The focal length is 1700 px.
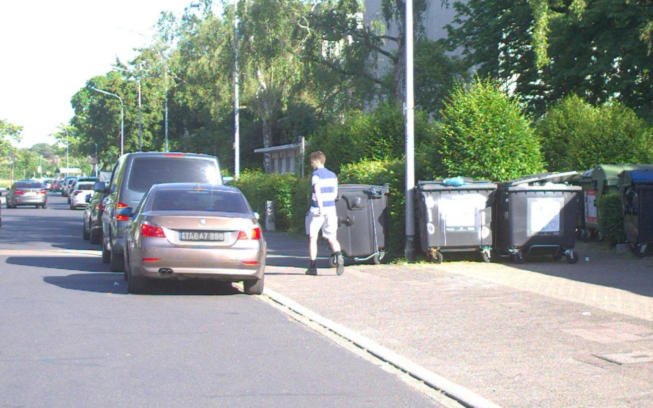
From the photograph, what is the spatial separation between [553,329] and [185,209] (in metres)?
7.04

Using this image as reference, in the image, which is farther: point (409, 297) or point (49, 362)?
point (409, 297)

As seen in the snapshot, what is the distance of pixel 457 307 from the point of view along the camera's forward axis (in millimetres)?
19674

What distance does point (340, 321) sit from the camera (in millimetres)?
18736

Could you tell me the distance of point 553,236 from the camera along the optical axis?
2667 centimetres

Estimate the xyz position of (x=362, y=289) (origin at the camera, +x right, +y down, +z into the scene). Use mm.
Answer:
(488, 1171, 23335)

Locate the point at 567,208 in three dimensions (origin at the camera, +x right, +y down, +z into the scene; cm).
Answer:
(380, 7, 2668)

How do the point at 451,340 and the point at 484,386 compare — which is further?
the point at 451,340

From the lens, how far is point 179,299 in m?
21.8

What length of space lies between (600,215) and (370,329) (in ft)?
49.3

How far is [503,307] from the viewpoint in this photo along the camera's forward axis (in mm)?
19337

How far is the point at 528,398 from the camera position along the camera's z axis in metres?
12.1

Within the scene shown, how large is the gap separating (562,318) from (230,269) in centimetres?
528

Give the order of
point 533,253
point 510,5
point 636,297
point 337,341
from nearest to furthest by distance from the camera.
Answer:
point 337,341 < point 636,297 < point 533,253 < point 510,5

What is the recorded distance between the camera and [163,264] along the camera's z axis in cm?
2167

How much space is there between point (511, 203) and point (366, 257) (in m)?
2.55

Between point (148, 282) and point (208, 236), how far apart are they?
3.83 ft

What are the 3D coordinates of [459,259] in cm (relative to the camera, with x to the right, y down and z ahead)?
(219, 91, 2791)

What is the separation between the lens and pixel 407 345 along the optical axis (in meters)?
16.0

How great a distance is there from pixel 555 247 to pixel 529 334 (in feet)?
34.7

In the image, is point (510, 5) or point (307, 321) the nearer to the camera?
point (307, 321)

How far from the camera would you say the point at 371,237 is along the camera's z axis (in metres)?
27.6

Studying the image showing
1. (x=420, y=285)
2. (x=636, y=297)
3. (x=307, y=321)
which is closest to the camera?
(x=307, y=321)
